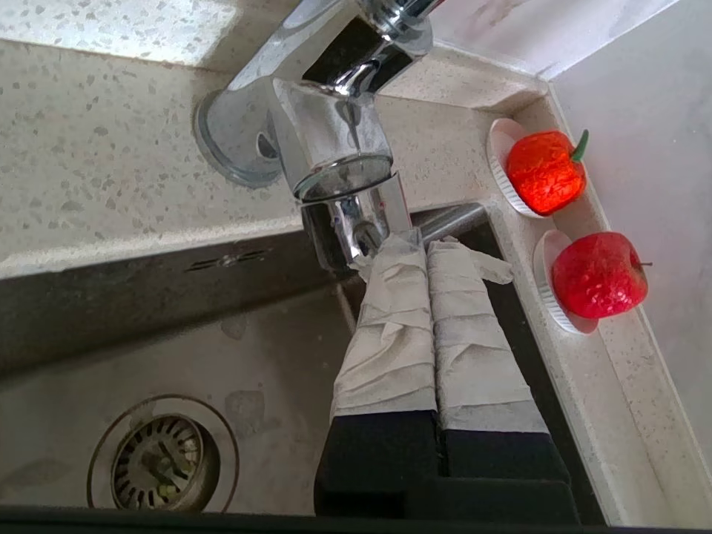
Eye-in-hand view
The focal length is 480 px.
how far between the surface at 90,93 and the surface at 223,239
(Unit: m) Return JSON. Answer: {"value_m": 0.079}
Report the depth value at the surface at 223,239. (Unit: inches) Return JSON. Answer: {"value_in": 8.9}
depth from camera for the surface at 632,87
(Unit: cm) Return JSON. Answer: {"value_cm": 44.9}
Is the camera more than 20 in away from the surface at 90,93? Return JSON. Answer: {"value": false}
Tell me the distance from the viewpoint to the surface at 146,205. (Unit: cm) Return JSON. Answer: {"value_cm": 19.9}
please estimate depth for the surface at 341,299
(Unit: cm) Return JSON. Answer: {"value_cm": 55.0}
